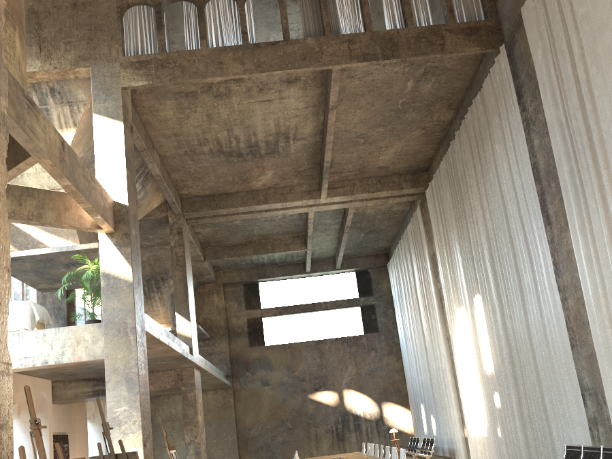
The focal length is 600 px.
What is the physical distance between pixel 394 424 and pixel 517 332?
15.0 m

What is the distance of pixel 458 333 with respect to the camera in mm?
17287

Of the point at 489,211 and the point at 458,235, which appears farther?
the point at 458,235

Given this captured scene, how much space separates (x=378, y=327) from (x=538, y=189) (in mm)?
16913

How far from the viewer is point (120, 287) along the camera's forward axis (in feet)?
37.0

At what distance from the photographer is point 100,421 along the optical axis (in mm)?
21215

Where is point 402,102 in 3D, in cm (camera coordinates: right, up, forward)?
(246, 319, 1574)

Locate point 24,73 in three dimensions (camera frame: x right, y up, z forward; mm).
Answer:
(-3912, 2137, 8601)

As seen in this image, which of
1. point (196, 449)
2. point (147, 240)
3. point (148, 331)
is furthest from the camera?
point (196, 449)

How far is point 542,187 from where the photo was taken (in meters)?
11.7

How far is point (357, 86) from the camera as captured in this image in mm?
14799

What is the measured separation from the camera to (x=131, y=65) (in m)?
12.8

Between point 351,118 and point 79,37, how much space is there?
6.78 metres

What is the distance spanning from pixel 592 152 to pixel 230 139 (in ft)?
31.4

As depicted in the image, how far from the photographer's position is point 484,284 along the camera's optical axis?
14.8 meters

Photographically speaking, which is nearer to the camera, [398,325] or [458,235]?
[458,235]

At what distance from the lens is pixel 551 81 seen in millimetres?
10733

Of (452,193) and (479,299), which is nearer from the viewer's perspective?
(479,299)

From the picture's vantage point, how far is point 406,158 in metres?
18.9

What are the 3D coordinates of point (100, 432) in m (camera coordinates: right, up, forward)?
(-7.51, -7.39, 21.08)

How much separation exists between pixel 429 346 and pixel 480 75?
10.2 metres

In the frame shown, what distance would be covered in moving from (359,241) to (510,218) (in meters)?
13.7

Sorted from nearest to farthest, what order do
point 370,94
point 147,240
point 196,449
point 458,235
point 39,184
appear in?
point 39,184 → point 370,94 → point 458,235 → point 147,240 → point 196,449
